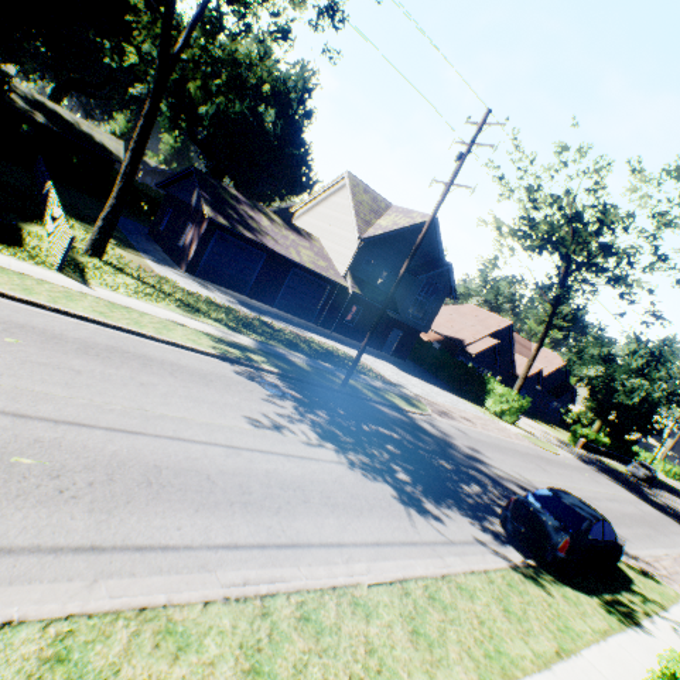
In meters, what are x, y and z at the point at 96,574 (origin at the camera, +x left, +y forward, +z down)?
(2.58, 5.05, 2.50)

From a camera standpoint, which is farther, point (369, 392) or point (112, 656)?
point (369, 392)

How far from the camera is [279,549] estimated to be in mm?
6883

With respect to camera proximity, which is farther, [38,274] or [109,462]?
[38,274]

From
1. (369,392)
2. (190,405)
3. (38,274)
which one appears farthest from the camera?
(369,392)

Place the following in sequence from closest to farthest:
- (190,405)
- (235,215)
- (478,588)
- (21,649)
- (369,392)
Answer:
(21,649) → (478,588) → (190,405) → (369,392) → (235,215)

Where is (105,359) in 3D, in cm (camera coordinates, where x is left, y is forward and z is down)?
(509, 1019, 42)

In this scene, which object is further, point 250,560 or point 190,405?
point 190,405

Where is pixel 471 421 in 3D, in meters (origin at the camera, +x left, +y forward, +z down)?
(-7.60, 25.67, 4.68)

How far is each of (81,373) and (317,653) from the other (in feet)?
22.1

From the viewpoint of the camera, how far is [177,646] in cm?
456

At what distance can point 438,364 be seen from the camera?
129 ft

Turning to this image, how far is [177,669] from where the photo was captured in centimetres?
434

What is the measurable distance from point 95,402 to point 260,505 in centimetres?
349

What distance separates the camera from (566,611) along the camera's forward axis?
912 cm

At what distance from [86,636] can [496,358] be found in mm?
42919

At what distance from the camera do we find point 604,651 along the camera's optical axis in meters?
8.36

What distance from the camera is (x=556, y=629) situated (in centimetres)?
825

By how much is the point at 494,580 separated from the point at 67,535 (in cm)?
755

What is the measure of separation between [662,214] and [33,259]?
98.1 feet

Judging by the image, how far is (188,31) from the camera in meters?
18.2

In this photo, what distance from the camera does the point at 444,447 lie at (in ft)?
57.1

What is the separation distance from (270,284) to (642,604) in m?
24.1
